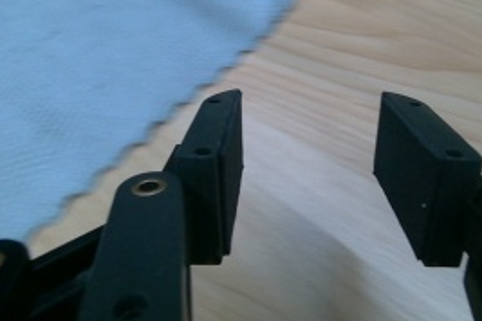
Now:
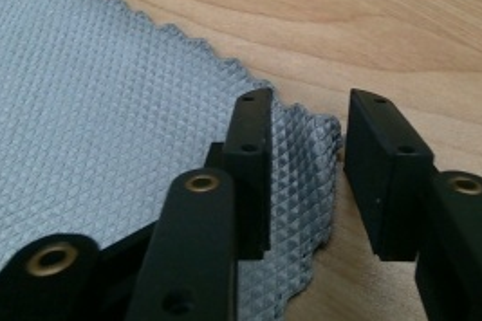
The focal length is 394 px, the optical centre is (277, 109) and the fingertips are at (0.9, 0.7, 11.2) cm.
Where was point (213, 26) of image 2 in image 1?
[286, 34]
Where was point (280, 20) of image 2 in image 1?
[335, 33]
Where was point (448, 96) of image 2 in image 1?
[460, 87]
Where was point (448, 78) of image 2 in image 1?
[459, 75]
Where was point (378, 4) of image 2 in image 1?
[408, 27]
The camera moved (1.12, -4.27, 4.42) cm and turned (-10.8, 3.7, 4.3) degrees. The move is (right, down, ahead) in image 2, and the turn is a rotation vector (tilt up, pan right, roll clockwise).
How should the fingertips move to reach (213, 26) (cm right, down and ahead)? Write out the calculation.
In image 1: (286, 34)
Lens distortion: small
Corrected for the turn = (286, 34) rotated by (10.8, -3.7, -4.3) degrees = (251, -46)
Disparity in y = -46 − 26 = -72 px
Pixels from centre = -46 − 109 = -155 px
Depth = (focal length × move down − pixels from centre × move ahead) / disparity = (394 × (-4.27) − (-155) × 4.42) / (-72) = (-1682.38 − (-685.1)) / (-72) = -997.28 / (-72) = 13.9 cm
Right of the camera = (x − centre x) × depth / focal length = (213 − 277) × 13.9 / 394 = -2.3 cm
Down from the camera = (y − centre y) × depth / focal length = (26 − 109) × 13.9 / 394 = -2.9 cm
From the fingertips = (right, down, depth) − fingertips = (-2.3, -2.9, 13.9) − (0.9, 0.7, 11.2) = (-3.2, -3.6, 2.7) cm
Between the fingers? no
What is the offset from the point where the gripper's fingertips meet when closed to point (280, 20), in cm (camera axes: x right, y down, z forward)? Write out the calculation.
In image 1: (335, 33)
Lens distortion: small
Corrected for the turn = (335, 33) rotated by (10.8, -3.7, -4.3) degrees = (303, -51)
Disparity in y = -51 − 20 = -71 px
Pixels from centre = -51 − 109 = -160 px
Depth = (focal length × move down − pixels from centre × move ahead) / disparity = (394 × (-4.27) − (-160) × 4.42) / (-71) = (-1682.38 − (-707.2)) / (-71) = -975.18 / (-71) = 13.7 cm
Right of the camera = (x − centre x) × depth / focal length = (280 − 277) × 13.7 / 394 = 0.1 cm
Down from the camera = (y − centre y) × depth / focal length = (20 − 109) × 13.7 / 394 = -3.1 cm
From the fingertips = (right, down, depth) − fingertips = (0.1, -3.1, 13.7) − (0.9, 0.7, 11.2) = (-0.8, -3.8, 2.5) cm
Between the fingers? no
